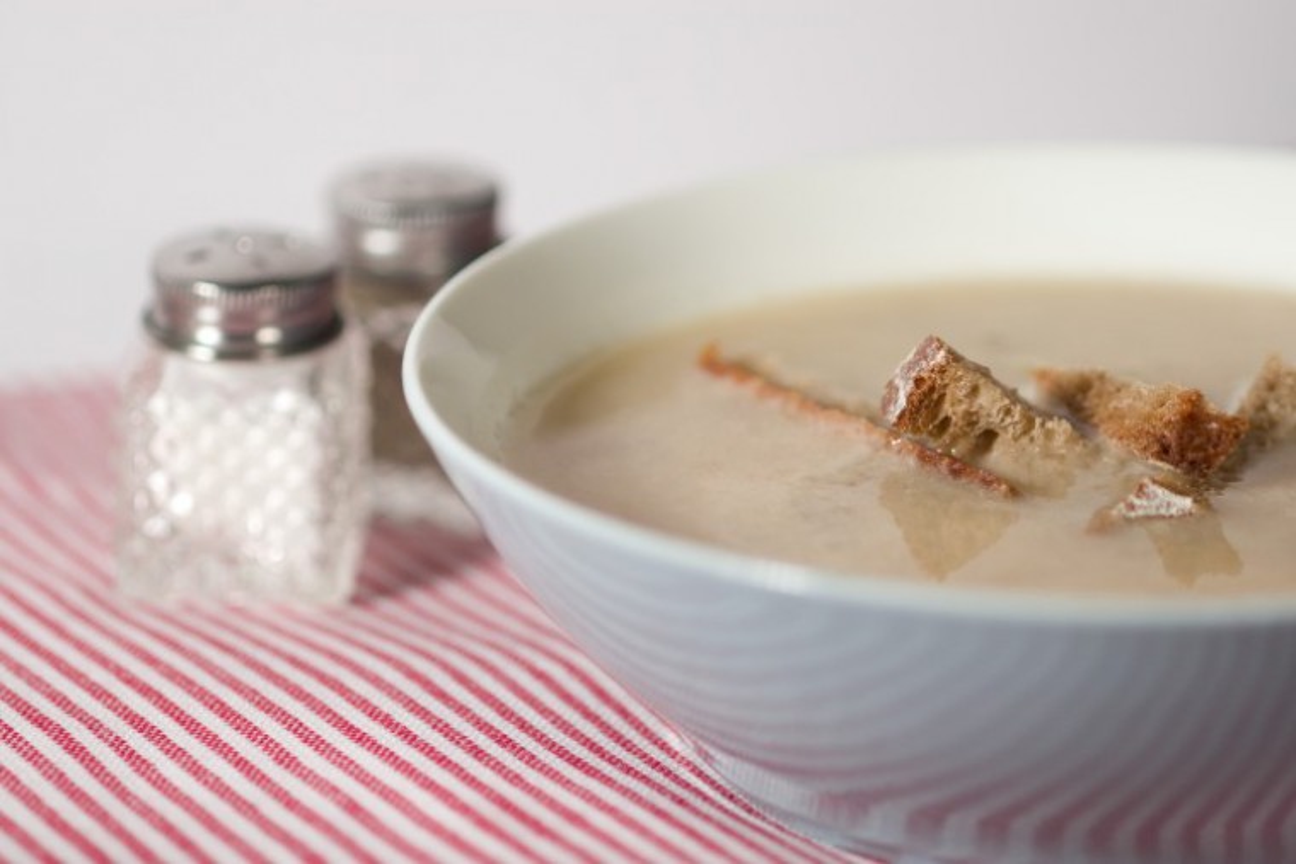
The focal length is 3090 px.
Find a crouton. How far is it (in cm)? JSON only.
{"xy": [848, 420], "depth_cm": 48.4}
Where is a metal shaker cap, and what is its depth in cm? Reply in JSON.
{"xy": [243, 293], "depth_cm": 54.2}
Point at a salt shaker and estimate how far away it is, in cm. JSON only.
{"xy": [244, 426], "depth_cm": 55.5}
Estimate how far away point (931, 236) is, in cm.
57.1
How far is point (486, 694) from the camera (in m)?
0.497
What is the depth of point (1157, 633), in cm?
39.2
